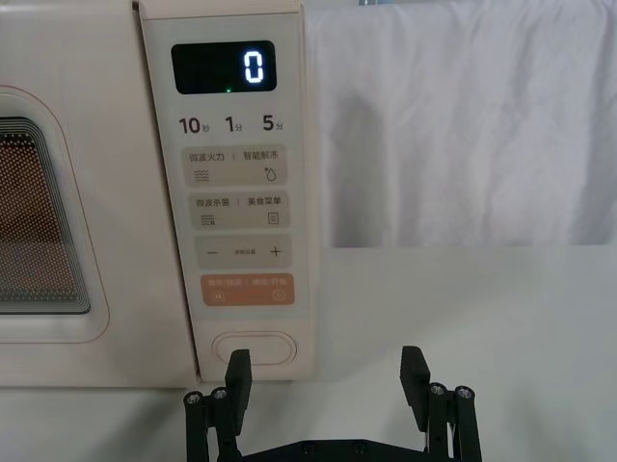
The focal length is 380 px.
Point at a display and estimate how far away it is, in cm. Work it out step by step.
Pixel: (229, 66)
Opposite edges: (174, 69), (275, 65)
Size in the image = √((275 - 174)² + (69 - 65)²) = 101 px
True size ≈ 5.2 cm
Depth = focal length · true size / size in the image = 380 · 5.2 / 101 = 19.6 cm
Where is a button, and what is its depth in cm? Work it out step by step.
Pixel: (273, 348)
Opposite edges: (212, 348), (296, 348)
Size in the image = 296 - 212 = 84 px
True size ≈ 5.7 cm
Depth = focal length · true size / size in the image = 380 · 5.7 / 84 = 25.8 cm
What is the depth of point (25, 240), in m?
0.23
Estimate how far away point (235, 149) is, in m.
0.21
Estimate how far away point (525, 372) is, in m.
0.29
